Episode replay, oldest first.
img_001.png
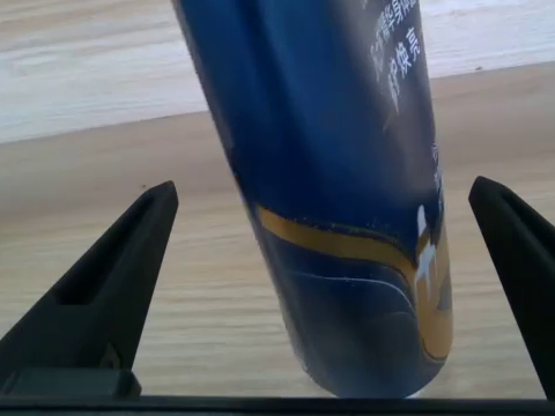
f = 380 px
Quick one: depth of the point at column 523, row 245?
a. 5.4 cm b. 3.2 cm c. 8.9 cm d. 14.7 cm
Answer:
c
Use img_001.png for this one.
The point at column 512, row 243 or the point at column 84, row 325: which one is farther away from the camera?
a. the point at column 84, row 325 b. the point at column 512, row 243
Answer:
b
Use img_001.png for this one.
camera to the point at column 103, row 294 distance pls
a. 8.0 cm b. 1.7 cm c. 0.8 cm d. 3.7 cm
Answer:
a
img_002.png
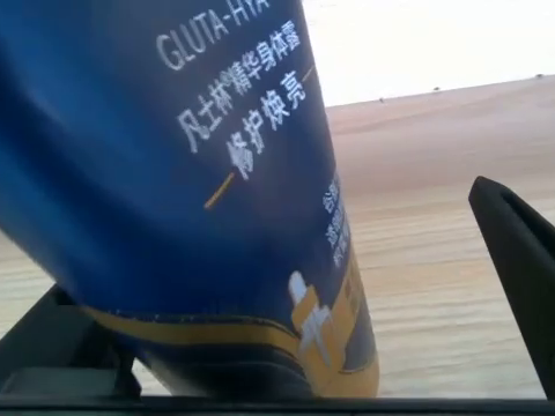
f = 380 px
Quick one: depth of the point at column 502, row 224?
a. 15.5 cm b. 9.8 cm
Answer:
b
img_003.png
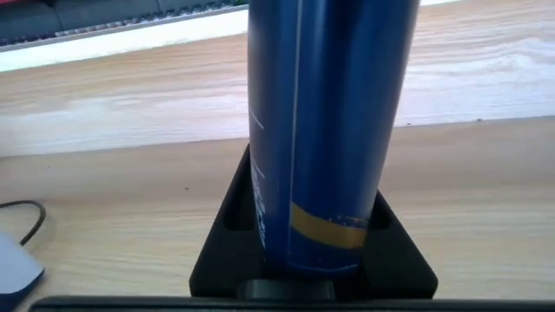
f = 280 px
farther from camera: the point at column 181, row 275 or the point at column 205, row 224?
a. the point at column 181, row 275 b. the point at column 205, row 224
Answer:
b
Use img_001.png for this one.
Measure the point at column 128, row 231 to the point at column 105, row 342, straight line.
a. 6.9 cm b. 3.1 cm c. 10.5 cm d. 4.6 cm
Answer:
b
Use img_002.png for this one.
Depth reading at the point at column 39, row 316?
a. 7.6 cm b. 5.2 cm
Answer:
a
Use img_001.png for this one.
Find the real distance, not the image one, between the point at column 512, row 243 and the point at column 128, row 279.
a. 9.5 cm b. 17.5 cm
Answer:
a
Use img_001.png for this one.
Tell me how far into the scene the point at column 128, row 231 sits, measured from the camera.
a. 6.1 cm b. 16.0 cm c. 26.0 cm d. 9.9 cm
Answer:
d
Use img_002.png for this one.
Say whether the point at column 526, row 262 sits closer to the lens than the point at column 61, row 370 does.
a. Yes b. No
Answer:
b
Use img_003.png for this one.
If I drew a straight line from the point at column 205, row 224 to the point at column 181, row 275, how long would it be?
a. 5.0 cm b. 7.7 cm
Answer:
a
